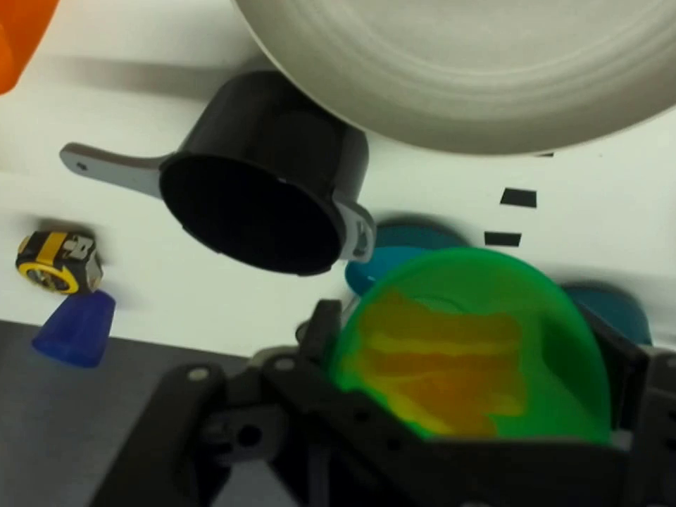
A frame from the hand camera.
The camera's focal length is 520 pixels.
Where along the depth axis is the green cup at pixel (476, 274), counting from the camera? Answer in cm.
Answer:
14.8 cm
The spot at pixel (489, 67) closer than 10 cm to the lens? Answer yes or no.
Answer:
no
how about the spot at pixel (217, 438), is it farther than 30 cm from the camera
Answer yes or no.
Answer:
no
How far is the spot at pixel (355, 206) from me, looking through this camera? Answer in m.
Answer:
0.291 m
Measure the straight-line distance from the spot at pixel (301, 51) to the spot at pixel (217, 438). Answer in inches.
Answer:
8.7 in
